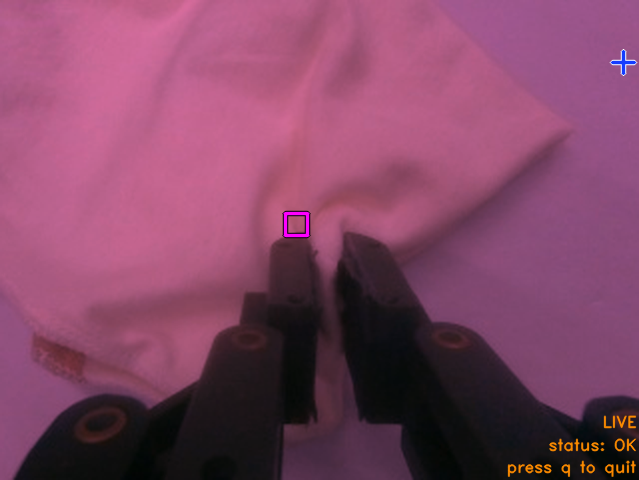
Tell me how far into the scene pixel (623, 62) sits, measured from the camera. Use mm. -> 132 millimetres
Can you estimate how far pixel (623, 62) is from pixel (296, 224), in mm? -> 109 millimetres
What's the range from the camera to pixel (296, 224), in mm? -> 100 millimetres
